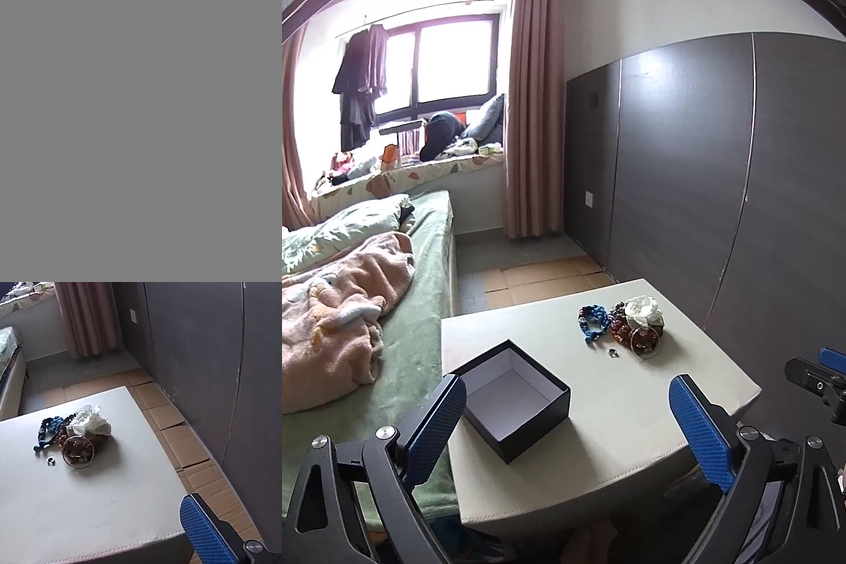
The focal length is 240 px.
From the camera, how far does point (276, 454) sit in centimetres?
55.5

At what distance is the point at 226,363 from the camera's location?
2.273ft

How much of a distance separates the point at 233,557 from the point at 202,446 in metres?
0.943

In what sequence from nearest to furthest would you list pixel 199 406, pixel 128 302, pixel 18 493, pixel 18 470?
pixel 18 493 → pixel 18 470 → pixel 199 406 → pixel 128 302

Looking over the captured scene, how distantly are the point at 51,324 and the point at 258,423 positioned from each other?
1.676 meters

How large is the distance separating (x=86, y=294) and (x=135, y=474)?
5.247 ft

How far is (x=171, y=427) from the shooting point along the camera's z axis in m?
1.100

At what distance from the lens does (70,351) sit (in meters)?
1.714

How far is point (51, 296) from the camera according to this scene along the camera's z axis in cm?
154.7

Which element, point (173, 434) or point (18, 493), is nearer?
point (18, 493)

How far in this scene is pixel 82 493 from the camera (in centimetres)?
31.0

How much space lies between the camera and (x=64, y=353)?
1.852m

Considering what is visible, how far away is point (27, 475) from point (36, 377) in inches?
61.42

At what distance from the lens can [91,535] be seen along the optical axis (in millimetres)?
256

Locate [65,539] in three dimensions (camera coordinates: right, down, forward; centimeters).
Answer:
(-8.5, 14.2, 25.1)

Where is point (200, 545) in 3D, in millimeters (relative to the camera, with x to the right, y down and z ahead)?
(29, 52, 93)

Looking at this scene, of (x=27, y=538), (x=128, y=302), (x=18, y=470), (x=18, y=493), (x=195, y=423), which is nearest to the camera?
(x=27, y=538)

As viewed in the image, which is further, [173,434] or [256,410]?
[173,434]

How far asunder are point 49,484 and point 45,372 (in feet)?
5.430

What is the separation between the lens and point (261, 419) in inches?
23.46

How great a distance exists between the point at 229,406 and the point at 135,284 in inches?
35.40

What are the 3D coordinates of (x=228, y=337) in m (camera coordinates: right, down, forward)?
(0.270, -0.247, 0.639)

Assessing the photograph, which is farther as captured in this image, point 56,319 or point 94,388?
point 56,319
